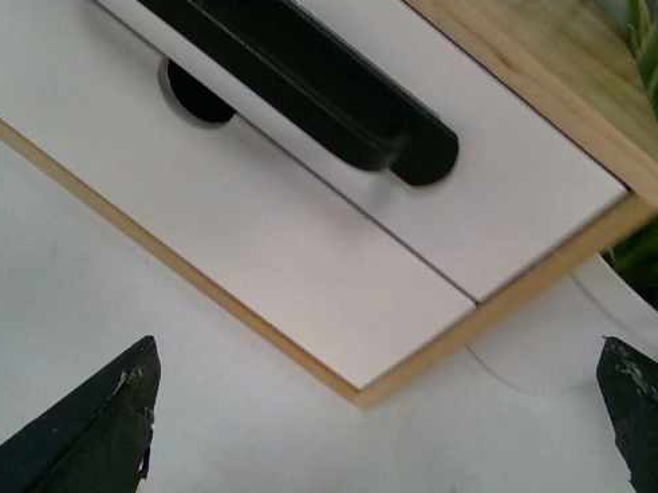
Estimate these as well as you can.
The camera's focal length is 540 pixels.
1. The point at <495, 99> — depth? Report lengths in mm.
186 mm
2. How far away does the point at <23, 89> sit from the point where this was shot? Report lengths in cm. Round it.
27 cm
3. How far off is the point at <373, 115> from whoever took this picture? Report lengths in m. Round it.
0.19 m
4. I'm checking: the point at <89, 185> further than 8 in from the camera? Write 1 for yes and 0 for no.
1
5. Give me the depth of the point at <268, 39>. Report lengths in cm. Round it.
19 cm
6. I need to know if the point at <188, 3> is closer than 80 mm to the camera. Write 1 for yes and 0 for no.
0
